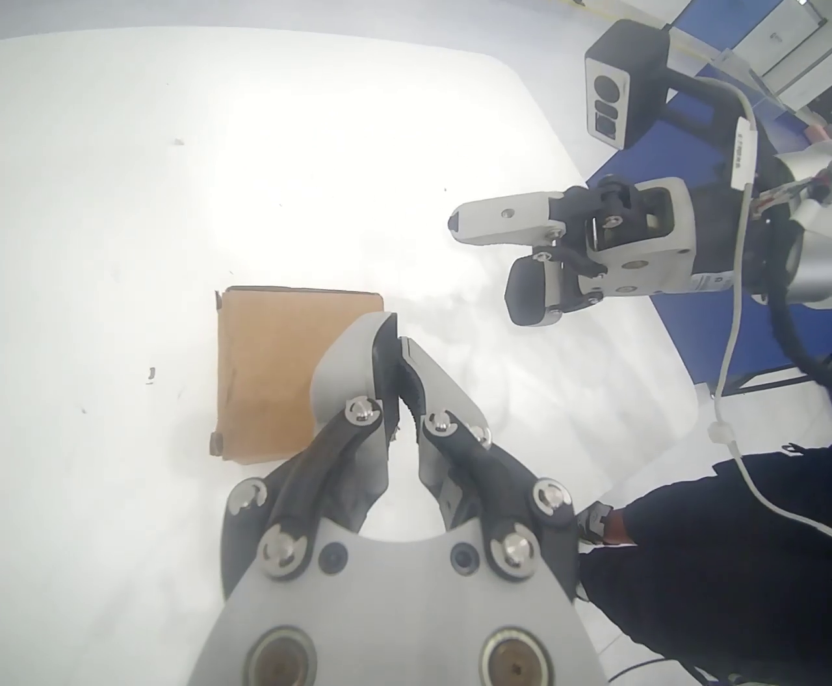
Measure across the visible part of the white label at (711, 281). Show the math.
True size ≈ 1.9 cm
Opposite edges: (691, 283), (732, 280)
Size in the image = √((732 − 691)² + (283 − 280)²) = 41 px
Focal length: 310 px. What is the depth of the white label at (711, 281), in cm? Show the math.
Distance = focal length × true size / size in the image = 310 × 1.9 / 41 = 14.4 cm
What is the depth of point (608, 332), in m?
0.338
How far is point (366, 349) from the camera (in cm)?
10.4
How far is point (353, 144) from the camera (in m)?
0.319
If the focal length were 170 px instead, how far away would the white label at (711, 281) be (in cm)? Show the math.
Distance = focal length × true size / size in the image = 170 × 1.9 / 41 = 7.9 cm
